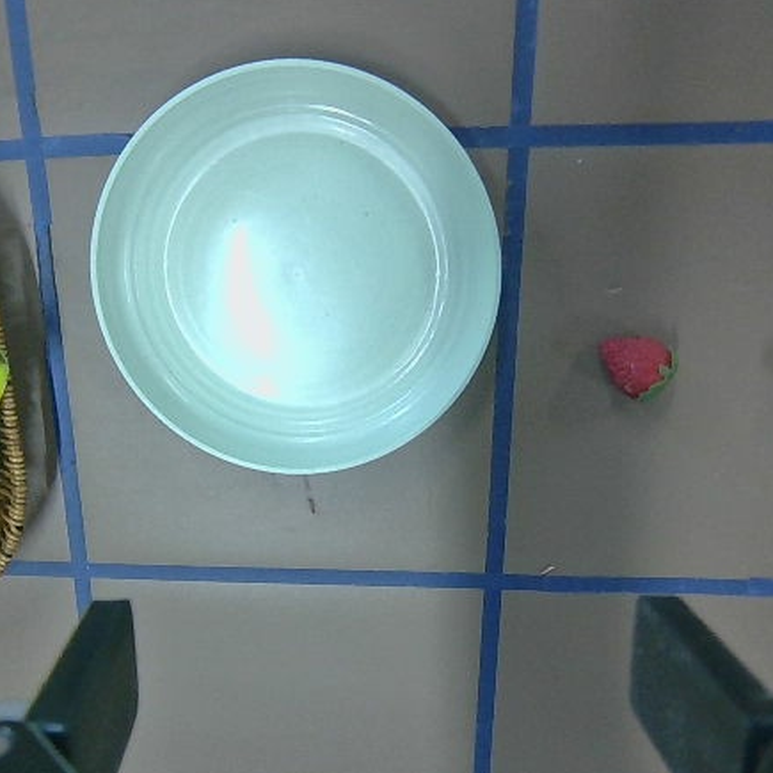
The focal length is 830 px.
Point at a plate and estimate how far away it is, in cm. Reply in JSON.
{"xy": [295, 233], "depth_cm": 41.2}
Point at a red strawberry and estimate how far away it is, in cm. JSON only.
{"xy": [638, 363], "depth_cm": 39.8}
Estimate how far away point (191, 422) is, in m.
0.43
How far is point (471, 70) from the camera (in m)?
0.39
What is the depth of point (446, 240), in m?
0.40
